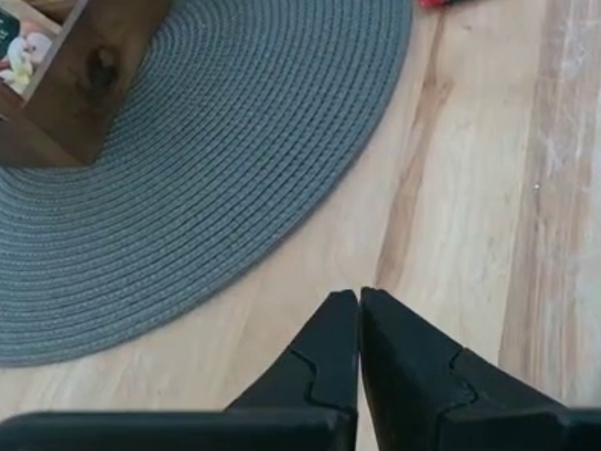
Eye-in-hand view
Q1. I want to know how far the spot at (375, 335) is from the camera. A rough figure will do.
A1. 3 in

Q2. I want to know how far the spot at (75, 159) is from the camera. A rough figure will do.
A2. 11 in

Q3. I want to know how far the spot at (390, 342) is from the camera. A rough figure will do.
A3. 3 in

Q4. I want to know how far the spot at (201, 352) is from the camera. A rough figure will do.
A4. 8 in

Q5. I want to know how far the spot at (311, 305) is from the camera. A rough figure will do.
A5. 8 in

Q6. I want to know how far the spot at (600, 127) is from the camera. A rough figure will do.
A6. 7 in

